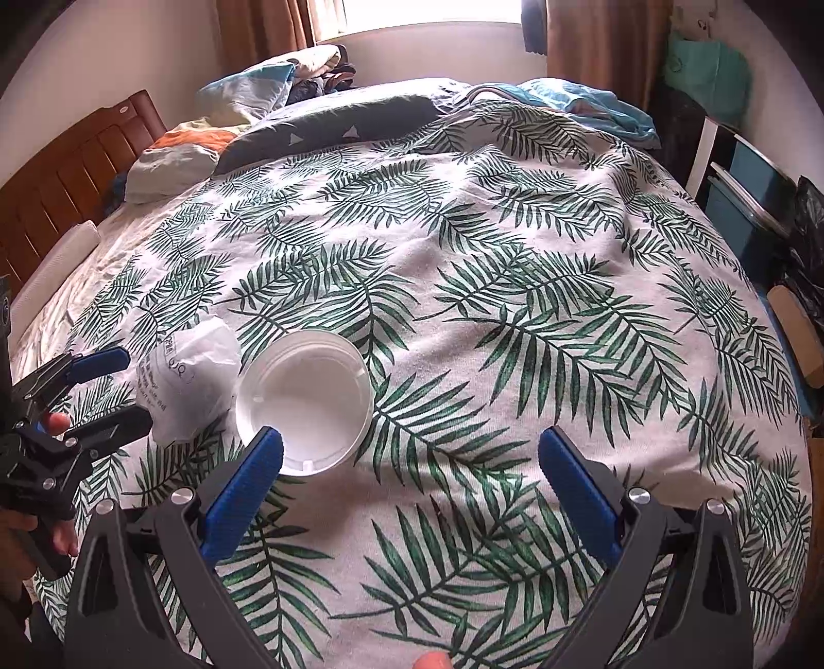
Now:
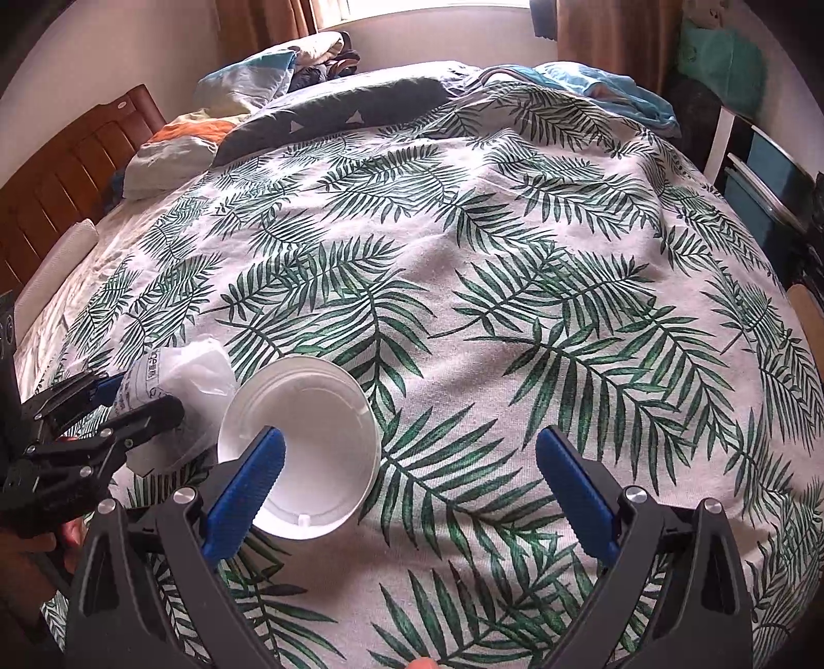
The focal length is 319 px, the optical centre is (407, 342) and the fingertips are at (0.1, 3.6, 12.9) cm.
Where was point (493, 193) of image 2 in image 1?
[473, 203]
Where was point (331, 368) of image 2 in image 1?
[335, 339]
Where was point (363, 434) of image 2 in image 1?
[360, 392]
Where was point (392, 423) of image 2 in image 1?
[383, 385]
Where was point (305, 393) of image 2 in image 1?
[310, 362]
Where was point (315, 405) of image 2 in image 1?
[319, 371]
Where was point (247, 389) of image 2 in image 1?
[262, 359]
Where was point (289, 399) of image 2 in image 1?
[297, 368]
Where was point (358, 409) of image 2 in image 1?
[355, 372]
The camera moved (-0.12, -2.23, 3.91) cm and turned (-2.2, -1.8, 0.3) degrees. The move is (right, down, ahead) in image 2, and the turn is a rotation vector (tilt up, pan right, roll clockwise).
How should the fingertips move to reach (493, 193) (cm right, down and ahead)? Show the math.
Same point in image 1: (473, 203)
Lens distortion: too large to triangulate
Estimated depth ~ 26.4 cm
Right of the camera ~ 8.0 cm
Down from the camera ~ -13.9 cm
Offset = (right, down, depth) - fingertips = (8.0, -13.9, 26.4) - (0.1, 3.6, 12.9) = (7.9, -17.5, 13.5) cm
Would closing now pinch that exact spot? no
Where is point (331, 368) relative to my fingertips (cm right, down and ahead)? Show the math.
Same point in image 1: (335, 339)
Lens distortion: small
Without the rotation = (335, 339) rotated by (2.2, 1.8, -0.3) degrees = (345, 327)
Disparity in y = 327 - 368 = -41 px
Pixels from centre = 327 - 342 = -15 px
Depth = (focal length * move down - pixels from centre * move ahead) / disparity = (319 * (-2.23) - (-15) * 3.91) / (-41) = (-711.37 - (-58.65)) / (-41) = -652.72 / (-41) = 15.9 cm
Right of the camera = (x - centre x) * depth / focal length = (331 - 407) * 15.9 / 319 = -3.8 cm
Down from the camera = (y - centre y) * depth / focal length = (368 - 342) * 15.9 / 319 = 1.3 cm
Offset = (right, down, depth) - fingertips = (-3.8, 1.3, 15.9) - (0.1, 3.6, 12.9) = (-3.9, -2.3, 3.0) cm
Would closing now pinch that exact spot? no
